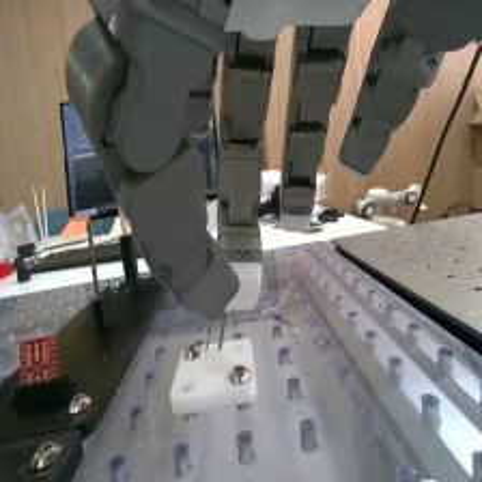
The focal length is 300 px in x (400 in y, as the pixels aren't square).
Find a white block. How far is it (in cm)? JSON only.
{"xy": [199, 390], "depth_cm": 13.3}
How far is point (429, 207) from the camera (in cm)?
280.9
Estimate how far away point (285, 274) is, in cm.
28.0
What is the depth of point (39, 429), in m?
0.12
